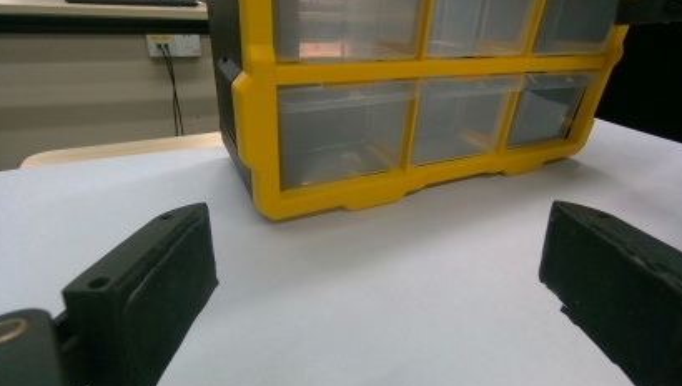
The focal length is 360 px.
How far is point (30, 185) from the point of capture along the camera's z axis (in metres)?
0.33

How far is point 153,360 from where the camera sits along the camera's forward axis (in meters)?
0.07

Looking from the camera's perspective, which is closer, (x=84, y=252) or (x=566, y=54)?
(x=84, y=252)

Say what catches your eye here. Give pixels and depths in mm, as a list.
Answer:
- yellow-framed plastic drawer cabinet [346, 190]: 304 mm

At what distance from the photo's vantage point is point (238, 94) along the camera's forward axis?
0.755ft

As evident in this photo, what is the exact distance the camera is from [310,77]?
9.84 inches

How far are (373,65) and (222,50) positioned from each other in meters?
0.13

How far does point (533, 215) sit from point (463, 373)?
19.3 centimetres

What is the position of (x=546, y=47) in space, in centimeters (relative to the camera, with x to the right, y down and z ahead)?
(19.5, -13.8, 34.1)

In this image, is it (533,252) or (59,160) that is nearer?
(533,252)

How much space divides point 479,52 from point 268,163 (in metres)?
0.21

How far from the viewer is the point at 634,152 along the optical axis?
0.48 metres

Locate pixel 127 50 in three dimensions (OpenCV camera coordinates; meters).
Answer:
(-0.814, -0.542, 1.368)

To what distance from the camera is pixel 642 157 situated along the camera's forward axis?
0.47 m

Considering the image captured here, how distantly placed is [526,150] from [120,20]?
145.1cm

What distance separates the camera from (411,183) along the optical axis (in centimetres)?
33.5

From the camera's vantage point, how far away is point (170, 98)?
4.968 ft

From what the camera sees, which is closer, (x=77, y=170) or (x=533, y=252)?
(x=533, y=252)
